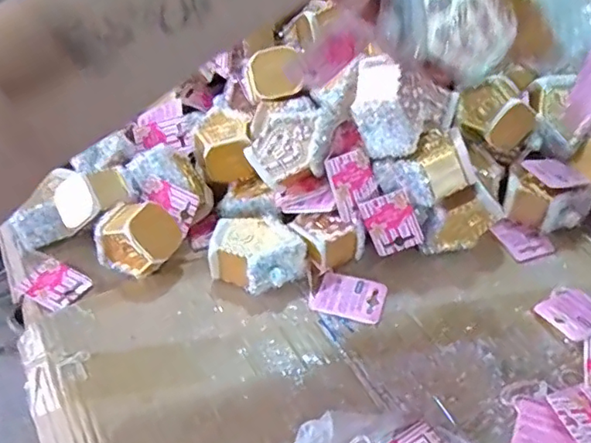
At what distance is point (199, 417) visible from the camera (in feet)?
1.433

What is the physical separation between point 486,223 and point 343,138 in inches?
6.27

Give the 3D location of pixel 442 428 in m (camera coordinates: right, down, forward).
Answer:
(0.108, 0.153, 0.422)

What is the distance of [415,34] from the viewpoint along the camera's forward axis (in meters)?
0.363

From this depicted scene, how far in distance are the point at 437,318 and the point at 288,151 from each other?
0.654ft

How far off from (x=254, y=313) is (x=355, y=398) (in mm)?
123

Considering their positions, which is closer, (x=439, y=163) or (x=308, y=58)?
(x=308, y=58)

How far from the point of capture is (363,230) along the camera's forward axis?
0.536 m

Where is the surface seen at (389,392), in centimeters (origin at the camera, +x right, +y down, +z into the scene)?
(7.5, 13.6, 45.5)

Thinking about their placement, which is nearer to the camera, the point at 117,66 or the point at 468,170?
the point at 117,66

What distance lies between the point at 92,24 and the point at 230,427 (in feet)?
0.971

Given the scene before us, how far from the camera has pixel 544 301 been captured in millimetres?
511

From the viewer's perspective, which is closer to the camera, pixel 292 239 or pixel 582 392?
pixel 582 392

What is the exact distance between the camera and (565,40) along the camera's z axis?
37.7 centimetres

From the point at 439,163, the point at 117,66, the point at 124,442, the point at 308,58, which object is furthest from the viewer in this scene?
the point at 439,163

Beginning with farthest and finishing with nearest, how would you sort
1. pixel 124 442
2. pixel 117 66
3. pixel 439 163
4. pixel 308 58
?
1. pixel 439 163
2. pixel 124 442
3. pixel 308 58
4. pixel 117 66

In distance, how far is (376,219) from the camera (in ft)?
1.752

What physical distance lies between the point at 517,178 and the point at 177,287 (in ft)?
1.174

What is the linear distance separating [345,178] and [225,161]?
12.8cm

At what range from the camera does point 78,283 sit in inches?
21.59

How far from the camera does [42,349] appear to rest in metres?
0.495

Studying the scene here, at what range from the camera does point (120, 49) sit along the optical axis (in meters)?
0.307

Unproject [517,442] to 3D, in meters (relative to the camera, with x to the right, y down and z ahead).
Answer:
(0.160, 0.160, 0.414)
